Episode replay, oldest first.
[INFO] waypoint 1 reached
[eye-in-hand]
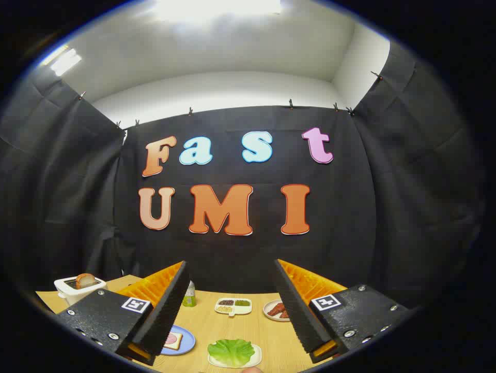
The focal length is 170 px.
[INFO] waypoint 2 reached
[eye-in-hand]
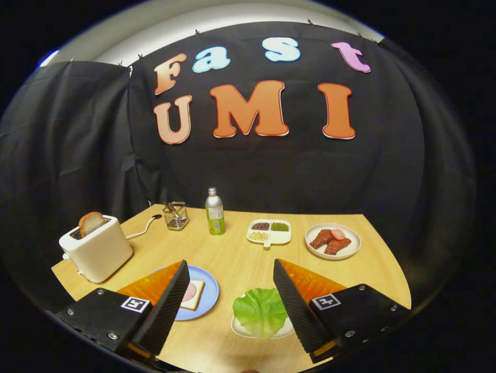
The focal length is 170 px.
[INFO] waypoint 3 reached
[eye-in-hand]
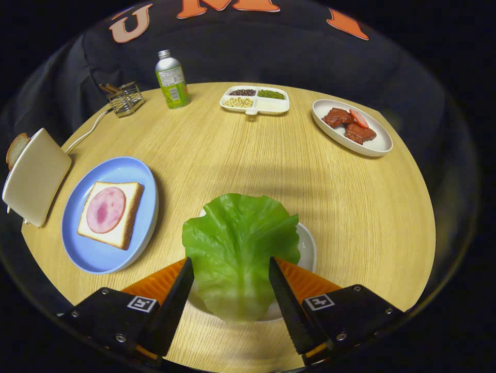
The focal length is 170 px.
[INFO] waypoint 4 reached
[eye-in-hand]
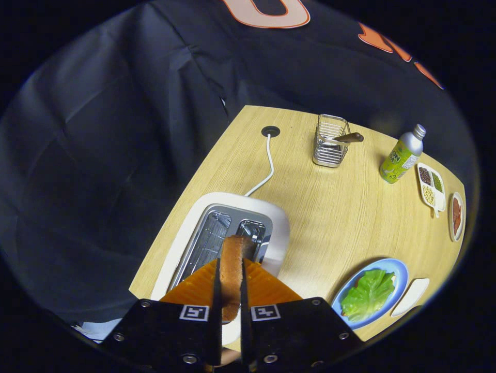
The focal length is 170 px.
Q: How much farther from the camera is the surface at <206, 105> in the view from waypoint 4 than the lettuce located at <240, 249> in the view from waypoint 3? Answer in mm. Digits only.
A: 601
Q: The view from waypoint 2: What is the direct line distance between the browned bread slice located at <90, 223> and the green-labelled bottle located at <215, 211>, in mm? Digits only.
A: 412
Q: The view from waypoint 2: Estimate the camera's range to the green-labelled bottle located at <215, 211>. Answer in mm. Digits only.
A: 575
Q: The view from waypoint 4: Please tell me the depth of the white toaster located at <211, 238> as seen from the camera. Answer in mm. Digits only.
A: 189
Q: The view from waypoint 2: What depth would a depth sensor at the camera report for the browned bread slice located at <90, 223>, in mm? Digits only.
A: 297
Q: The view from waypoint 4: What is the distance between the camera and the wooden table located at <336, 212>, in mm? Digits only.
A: 327
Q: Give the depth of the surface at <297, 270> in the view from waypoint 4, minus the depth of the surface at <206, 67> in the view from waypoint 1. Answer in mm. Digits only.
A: -1345
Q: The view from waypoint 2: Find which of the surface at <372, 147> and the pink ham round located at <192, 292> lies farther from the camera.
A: surface at <372, 147>
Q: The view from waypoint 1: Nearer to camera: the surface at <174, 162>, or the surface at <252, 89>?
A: surface at <174, 162>
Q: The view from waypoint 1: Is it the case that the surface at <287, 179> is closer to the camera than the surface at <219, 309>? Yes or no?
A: no
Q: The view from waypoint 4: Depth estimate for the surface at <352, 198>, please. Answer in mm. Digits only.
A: 333
